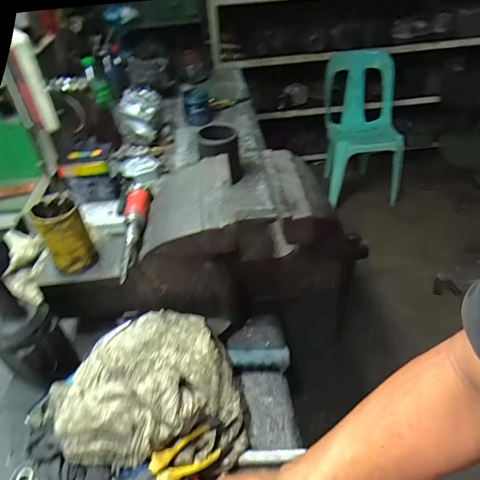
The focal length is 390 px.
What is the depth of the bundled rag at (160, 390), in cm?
59.1
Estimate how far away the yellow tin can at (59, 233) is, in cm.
63.9
